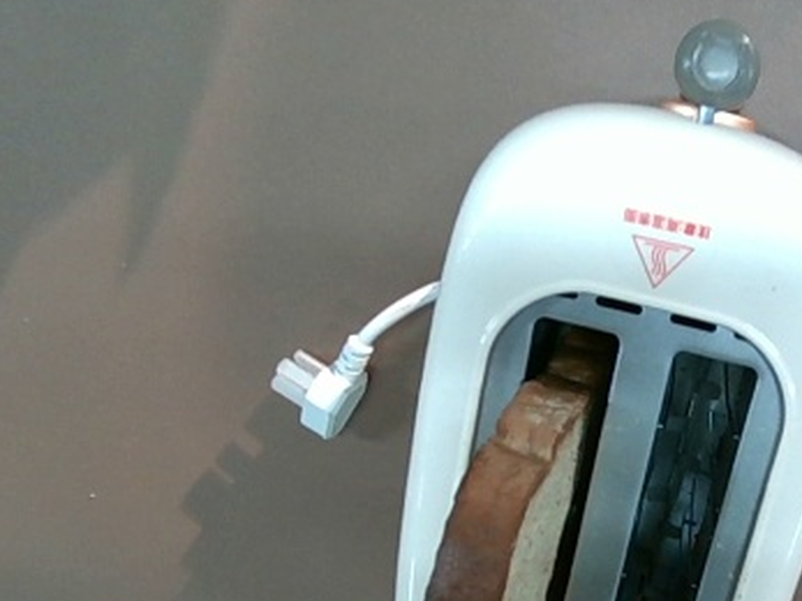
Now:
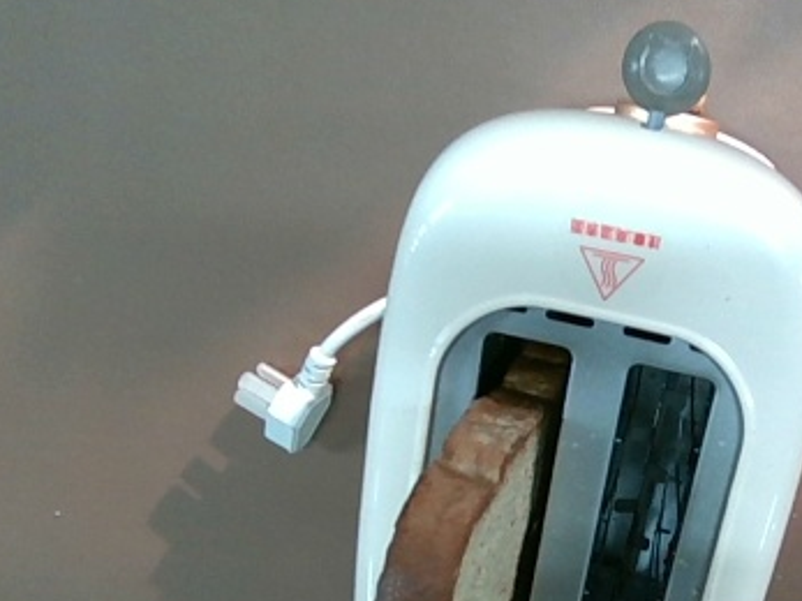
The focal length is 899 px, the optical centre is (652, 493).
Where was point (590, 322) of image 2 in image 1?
[638, 309]
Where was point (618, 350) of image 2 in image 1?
[664, 336]
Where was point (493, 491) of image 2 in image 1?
[546, 468]
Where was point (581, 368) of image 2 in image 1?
[627, 354]
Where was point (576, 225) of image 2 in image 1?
[629, 214]
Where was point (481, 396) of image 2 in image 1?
[530, 379]
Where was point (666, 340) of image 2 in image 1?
[712, 328]
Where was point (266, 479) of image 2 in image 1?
[300, 465]
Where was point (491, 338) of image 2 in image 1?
[540, 324]
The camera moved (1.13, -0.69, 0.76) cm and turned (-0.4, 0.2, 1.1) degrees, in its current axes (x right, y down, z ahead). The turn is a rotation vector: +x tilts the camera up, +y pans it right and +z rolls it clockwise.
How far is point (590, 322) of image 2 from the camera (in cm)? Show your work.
Match in image 1: (638, 309)
Lens distortion: small
With the camera's turn undone = (638, 309) rotated by (0.4, -0.2, -1.1) degrees = (631, 303)
Parallax in x = 631 - 590 = 41 px
Pixels from centre = 631 - 652 = -21 px
Depth = (focal length × move right - pixels from centre × move ahead) / parallax = (899 × 1.13 - (-21) × 0.76) / 41 = (1015.87 - (-15.96)) / 41 = 1031.83 / 41 = 25.2 cm
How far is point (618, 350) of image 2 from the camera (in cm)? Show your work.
Match in image 1: (664, 336)
Lens distortion: small
With the camera's turn undone = (664, 336) rotated by (0.4, -0.2, -1.1) degrees = (658, 329)
Parallax in x = 658 - 618 = 40 px
Pixels from centre = 658 - 652 = 6 px
Depth = (focal length × move right - pixels from centre × move ahead) / parallax = (899 × 1.13 - 6 × 0.76) / 40 = (1015.87 - 4.56) / 40 = 1011.31 / 40 = 25.3 cm
